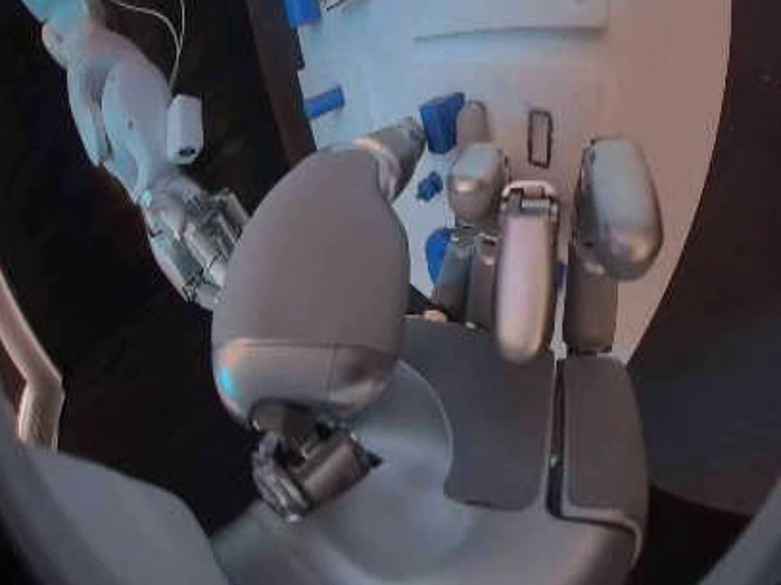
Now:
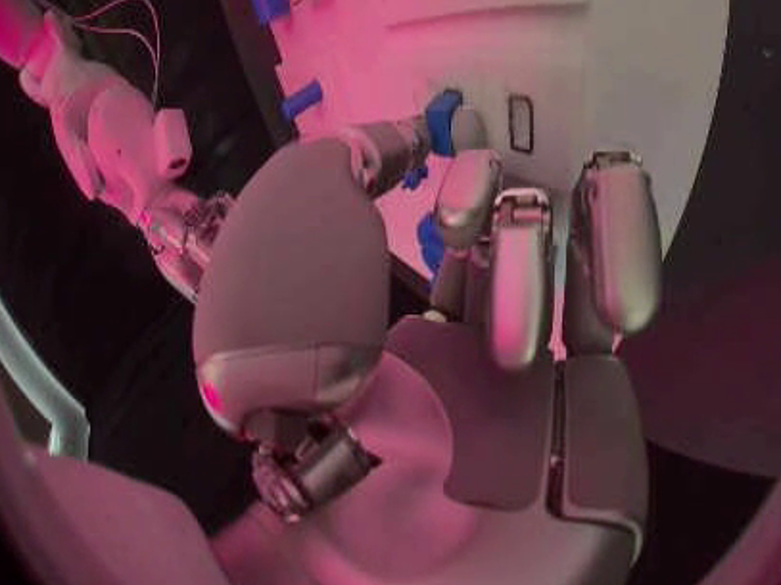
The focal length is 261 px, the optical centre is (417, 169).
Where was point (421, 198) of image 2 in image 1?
[432, 210]
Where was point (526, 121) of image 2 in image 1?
[545, 136]
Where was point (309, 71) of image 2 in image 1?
[333, 77]
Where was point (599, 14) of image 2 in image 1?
[614, 39]
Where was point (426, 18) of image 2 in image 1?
[457, 34]
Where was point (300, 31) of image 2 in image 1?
[328, 38]
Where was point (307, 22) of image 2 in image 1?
[336, 29]
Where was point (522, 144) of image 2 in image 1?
[540, 158]
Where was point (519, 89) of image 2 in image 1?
[539, 104]
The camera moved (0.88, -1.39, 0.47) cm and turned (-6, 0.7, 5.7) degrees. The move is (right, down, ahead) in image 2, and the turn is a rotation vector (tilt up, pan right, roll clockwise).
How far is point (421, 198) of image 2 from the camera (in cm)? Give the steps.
Same point in image 1: (432, 210)
Lens distortion: too large to triangulate
Estimated depth: about 21.8 cm
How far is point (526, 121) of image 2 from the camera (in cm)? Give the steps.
Same point in image 1: (545, 136)
Lens distortion: too large to triangulate
Estimated depth: about 11.1 cm
